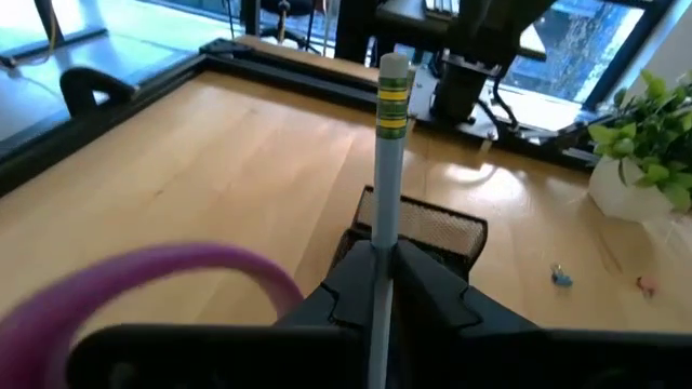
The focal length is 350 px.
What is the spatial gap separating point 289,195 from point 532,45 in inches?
23.99

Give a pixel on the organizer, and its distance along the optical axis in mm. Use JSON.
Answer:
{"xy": [427, 229], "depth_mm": 290}

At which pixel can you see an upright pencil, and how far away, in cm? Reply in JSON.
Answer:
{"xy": [386, 174], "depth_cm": 9.4}

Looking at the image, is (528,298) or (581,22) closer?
(528,298)

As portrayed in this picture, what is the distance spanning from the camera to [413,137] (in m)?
0.471

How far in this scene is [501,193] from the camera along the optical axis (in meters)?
0.408

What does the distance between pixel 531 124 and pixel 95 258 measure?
57.1cm

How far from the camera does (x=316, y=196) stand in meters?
0.345

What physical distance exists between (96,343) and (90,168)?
351mm

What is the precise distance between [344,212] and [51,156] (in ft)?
0.872

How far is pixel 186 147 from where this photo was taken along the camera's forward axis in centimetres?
36.4

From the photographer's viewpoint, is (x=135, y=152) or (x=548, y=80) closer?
(x=135, y=152)

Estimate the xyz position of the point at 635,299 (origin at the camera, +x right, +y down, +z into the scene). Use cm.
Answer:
(26.2, 9.3, 31.7)

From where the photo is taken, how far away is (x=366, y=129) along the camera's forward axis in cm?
46.8

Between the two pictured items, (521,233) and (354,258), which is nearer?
(354,258)

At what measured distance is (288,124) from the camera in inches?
17.31

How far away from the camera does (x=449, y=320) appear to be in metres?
0.061

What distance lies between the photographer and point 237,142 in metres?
0.391

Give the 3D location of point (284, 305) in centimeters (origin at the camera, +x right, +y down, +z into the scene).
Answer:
(-4.6, 7.6, 25.0)
